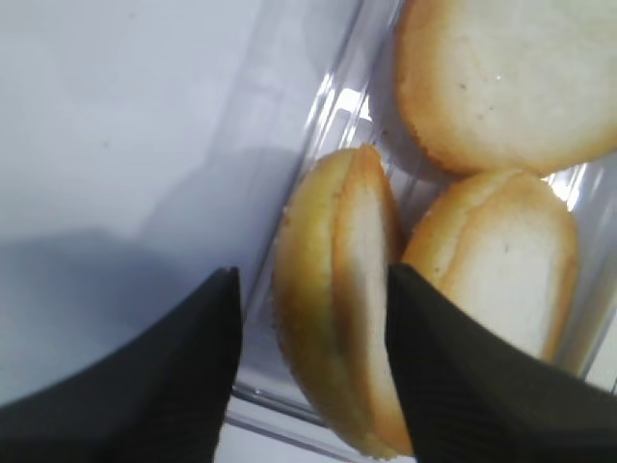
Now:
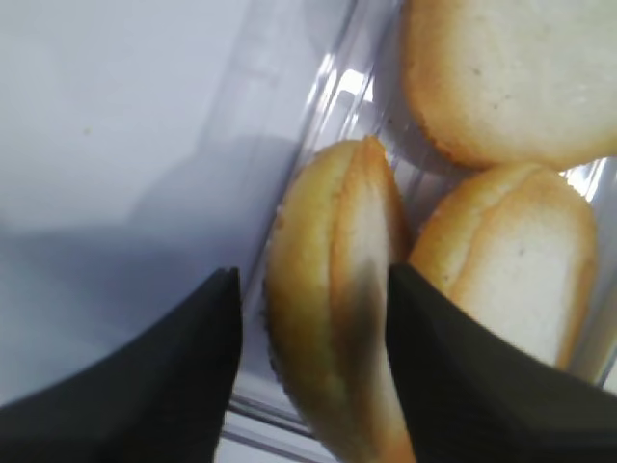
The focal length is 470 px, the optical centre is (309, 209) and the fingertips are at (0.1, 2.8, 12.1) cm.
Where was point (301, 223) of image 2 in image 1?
[306, 219]
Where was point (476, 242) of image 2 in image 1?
[464, 238]
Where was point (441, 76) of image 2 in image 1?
[430, 90]
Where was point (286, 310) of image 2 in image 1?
[293, 295]
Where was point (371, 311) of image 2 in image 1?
[370, 299]
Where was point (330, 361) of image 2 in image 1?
[332, 338]
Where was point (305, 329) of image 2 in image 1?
[311, 312]
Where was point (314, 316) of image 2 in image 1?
[318, 300]
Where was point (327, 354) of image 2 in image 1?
[329, 332]
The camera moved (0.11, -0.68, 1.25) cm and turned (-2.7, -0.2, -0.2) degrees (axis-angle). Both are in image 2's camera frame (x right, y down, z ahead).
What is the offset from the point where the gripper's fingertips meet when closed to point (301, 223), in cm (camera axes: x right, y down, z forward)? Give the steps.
Same point in image 1: (306, 219)
Lens distortion: small
With the camera's turn undone = (306, 219) rotated by (2.7, 0.2, 0.2) degrees = (308, 197)
Parallax in y = 197 - 223 = -26 px
Pixels from centre = 197 - 209 = -12 px
Depth = (focal length * move down - pixels from centre * move ahead) / parallax = (470 * (-0.68) - (-12) * 1.25) / (-26) = (-319.6 - (-15)) / (-26) = -304.6 / (-26) = 11.7 cm
Right of the camera = (x - centre x) * depth / focal length = (301 - 309) * 11.7 / 470 = -0.2 cm
Down from the camera = (y - centre y) * depth / focal length = (223 - 209) * 11.7 / 470 = 0.3 cm
Offset = (right, down, depth) - fingertips = (-0.2, 0.3, 11.7) - (0.1, 2.8, 12.1) = (-0.3, -2.5, -0.4) cm
Between the fingers? no
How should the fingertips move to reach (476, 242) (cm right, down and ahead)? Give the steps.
Same point in image 1: (464, 238)
Lens distortion: small
With the camera's turn undone = (464, 238) rotated by (2.7, 0.2, 0.2) degrees = (465, 216)
Parallax in y = 216 - 242 = -26 px
Pixels from centre = 216 - 209 = 7 px
Depth = (focal length * move down - pixels from centre * move ahead) / parallax = (470 * (-0.68) - 7 * 1.25) / (-26) = (-319.6 - 8.75) / (-26) = -328.35 / (-26) = 12.6 cm
Right of the camera = (x - centre x) * depth / focal length = (476 - 309) * 12.6 / 470 = 4.5 cm
Down from the camera = (y - centre y) * depth / focal length = (242 - 209) * 12.6 / 470 = 0.9 cm
Offset = (right, down, depth) - fingertips = (4.5, 0.9, 12.6) - (0.1, 2.8, 12.1) = (4.4, -1.9, 0.5) cm
Between the fingers? maybe
